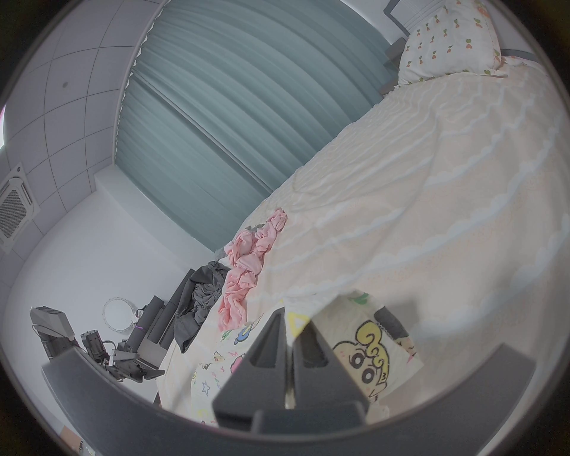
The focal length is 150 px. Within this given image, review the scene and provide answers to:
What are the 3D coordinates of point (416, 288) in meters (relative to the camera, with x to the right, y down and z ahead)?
(0.117, 0.053, 0.104)

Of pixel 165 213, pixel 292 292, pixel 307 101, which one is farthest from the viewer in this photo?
pixel 165 213

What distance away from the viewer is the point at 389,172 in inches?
9.32

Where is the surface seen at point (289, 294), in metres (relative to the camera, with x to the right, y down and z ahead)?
(0.007, 0.107, 0.241)

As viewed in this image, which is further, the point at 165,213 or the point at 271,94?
the point at 165,213

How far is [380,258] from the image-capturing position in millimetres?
153

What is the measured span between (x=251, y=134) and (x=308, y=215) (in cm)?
121.2

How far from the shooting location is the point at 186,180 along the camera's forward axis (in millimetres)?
1631

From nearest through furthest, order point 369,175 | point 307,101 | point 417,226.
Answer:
point 417,226 → point 369,175 → point 307,101

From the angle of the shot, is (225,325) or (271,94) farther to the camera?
(271,94)

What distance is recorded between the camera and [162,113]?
1.150 meters

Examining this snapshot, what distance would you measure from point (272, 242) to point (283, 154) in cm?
108.1

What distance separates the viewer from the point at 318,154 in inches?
35.30

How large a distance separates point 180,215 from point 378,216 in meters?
2.523

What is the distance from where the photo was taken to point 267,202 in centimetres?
109.4

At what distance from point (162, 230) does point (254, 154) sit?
1.916 m

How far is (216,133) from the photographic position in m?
1.251

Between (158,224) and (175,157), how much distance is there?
1.167m

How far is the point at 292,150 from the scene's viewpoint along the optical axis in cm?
123.7

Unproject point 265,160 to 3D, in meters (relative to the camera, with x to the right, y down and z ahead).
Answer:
(-0.179, -0.628, 1.345)

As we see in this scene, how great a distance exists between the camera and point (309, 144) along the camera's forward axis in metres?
1.180

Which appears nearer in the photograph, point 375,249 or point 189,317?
point 375,249

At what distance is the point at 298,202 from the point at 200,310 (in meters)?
0.545
